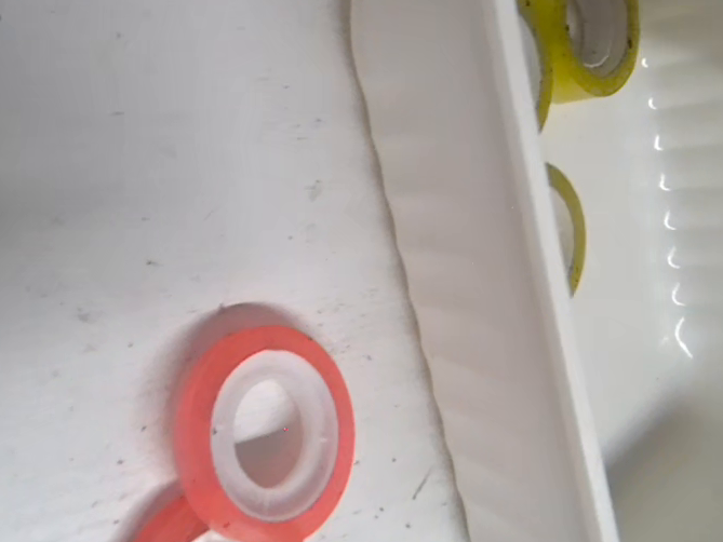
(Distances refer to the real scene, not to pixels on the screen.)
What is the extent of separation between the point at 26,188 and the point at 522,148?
0.11 metres

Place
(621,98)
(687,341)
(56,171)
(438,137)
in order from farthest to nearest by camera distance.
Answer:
(687,341), (621,98), (438,137), (56,171)

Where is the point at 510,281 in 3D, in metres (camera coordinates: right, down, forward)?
(0.034, 0.002, 0.174)

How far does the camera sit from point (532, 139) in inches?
6.21

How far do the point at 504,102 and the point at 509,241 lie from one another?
1.20 inches

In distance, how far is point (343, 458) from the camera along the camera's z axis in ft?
0.64

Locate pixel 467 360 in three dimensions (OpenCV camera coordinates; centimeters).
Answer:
(2.8, 2.3, 20.3)

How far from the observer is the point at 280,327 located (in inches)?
7.42

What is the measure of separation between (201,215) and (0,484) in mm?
74

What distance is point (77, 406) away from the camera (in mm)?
162

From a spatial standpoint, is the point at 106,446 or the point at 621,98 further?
the point at 621,98

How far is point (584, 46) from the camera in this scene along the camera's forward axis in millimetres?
256

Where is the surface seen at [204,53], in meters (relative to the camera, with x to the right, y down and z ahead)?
(-0.040, -0.051, 0.178)

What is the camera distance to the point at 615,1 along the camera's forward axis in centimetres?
25.9

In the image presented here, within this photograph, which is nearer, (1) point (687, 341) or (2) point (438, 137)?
(2) point (438, 137)

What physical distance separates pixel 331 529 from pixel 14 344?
0.10 meters

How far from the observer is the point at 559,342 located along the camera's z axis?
0.17 m

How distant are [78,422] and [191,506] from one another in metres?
0.03

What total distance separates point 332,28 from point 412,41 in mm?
35

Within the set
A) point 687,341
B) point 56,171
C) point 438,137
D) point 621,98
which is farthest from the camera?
point 687,341

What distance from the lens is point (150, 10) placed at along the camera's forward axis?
0.17 metres

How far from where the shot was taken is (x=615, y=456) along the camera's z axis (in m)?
0.30

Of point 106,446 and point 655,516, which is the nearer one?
point 106,446
